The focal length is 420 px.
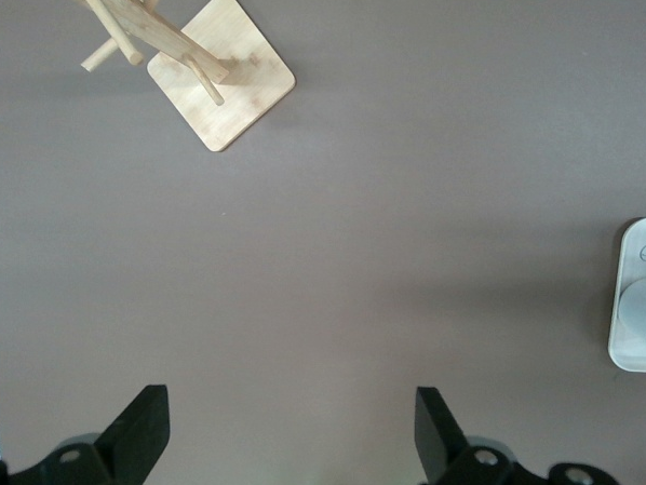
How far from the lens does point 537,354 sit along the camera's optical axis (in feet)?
2.02

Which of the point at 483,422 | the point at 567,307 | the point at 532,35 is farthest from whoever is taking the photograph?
the point at 483,422

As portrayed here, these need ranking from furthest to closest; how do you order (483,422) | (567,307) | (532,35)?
(483,422) → (567,307) → (532,35)

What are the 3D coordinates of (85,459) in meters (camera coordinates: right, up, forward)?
(-0.059, -0.054, 0.101)

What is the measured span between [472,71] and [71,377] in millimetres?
801

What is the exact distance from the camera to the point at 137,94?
62.2cm

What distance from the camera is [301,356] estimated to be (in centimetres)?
65.7

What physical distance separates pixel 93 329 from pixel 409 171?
574 mm

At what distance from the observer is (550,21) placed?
0.55 m

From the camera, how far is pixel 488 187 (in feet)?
1.93

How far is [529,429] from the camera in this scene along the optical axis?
0.63 meters

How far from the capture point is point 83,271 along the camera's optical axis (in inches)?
26.63

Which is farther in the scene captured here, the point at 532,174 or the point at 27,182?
the point at 27,182

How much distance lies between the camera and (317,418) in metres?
0.67

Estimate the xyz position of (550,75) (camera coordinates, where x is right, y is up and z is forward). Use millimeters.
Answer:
(299, 220, 555)

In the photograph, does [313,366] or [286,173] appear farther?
[313,366]

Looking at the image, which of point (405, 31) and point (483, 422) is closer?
point (405, 31)

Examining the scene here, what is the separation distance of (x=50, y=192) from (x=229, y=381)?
16.50 inches

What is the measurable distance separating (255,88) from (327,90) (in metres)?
0.10

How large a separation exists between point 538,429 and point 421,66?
56.2cm

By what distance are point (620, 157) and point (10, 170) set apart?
90.5cm

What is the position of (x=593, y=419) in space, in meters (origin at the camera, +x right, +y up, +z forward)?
(0.405, -0.265, 0.620)

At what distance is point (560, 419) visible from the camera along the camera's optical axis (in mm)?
626
